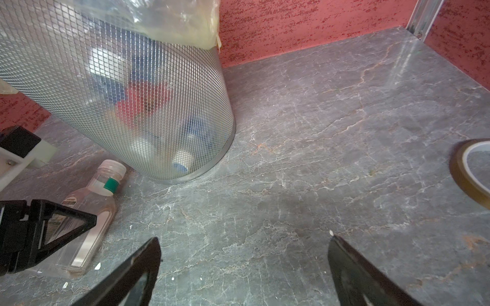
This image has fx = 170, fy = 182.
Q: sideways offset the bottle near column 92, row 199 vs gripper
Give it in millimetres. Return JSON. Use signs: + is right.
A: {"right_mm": -237}
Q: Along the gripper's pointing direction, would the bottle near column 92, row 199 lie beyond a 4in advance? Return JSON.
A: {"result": true}
